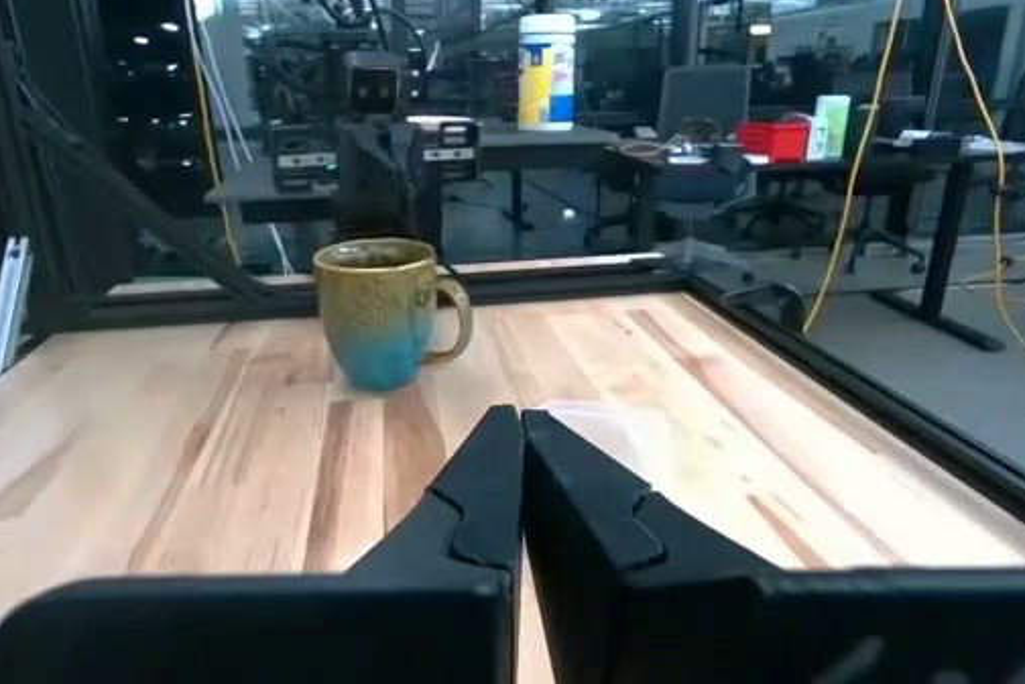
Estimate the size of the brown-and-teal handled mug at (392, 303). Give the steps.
True span ~ 13.0 cm
Edge pixels: (371, 238), (416, 376)
Span in pixels = sqrt((416 - 371)**2 + (376 - 238)**2) = 145 px
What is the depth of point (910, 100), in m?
2.913
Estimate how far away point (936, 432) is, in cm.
44.2
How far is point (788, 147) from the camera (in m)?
2.454
